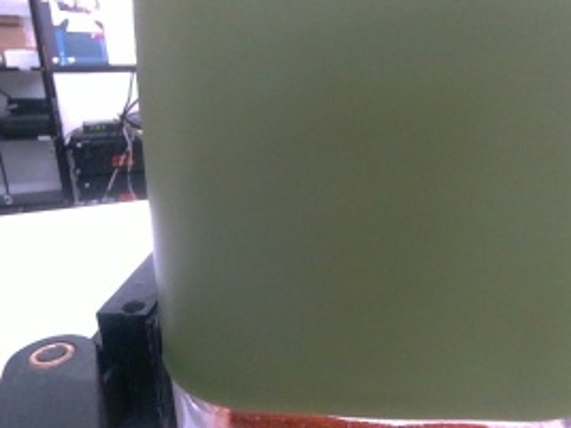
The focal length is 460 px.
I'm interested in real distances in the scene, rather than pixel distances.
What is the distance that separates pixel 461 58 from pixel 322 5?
0.038ft

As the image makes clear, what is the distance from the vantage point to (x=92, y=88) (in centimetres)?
272.5

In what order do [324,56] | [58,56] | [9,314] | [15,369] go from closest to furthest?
1. [324,56]
2. [15,369]
3. [9,314]
4. [58,56]

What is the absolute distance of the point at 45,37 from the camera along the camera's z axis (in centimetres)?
131.5

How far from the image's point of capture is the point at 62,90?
2683 millimetres

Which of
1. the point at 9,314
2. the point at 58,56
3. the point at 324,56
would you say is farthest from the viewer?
the point at 58,56

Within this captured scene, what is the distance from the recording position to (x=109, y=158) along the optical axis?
260.1 cm

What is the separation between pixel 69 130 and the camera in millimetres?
2746

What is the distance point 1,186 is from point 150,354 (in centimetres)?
309.4

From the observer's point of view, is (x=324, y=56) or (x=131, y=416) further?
(x=131, y=416)

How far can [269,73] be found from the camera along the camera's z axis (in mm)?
38

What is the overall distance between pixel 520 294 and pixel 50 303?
0.240 m

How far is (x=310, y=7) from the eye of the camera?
3.6cm

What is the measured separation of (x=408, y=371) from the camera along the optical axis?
4.4cm

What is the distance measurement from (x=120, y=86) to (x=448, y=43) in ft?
9.781

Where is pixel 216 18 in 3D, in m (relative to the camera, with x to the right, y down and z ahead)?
(-0.005, -0.016, 0.037)

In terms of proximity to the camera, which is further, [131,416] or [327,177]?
[131,416]

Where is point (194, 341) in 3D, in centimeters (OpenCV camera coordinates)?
(-0.9, 1.3, 4.8)

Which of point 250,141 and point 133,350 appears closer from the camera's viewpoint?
point 250,141

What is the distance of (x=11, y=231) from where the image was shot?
34.2 cm

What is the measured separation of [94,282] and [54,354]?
0.204 m

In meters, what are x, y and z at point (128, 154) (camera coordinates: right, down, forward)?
(-0.832, -0.318, 2.529)
